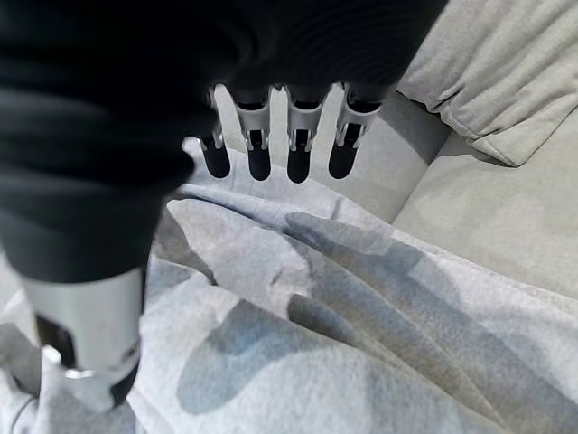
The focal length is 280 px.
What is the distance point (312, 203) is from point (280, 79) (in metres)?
0.186

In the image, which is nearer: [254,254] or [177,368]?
[177,368]

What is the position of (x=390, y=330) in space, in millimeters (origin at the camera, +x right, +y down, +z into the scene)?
(62, 54, 154)

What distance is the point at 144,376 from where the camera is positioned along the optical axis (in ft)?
0.328

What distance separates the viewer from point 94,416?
0.117 m

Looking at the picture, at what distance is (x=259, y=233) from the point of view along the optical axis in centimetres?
19.2

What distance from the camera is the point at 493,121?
32.8 centimetres

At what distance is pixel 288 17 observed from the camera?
0.181 ft

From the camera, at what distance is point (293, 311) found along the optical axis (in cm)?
13.1

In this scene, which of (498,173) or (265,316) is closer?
(265,316)

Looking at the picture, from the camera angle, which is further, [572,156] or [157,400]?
[572,156]

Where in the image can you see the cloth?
[361, 344]

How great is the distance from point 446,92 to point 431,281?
0.864ft

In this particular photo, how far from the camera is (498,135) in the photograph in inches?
12.87

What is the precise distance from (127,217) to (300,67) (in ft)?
0.172

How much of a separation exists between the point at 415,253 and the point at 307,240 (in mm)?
76

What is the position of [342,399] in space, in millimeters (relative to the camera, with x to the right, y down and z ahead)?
(22, 54, 93)

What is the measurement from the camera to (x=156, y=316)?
4.08 inches
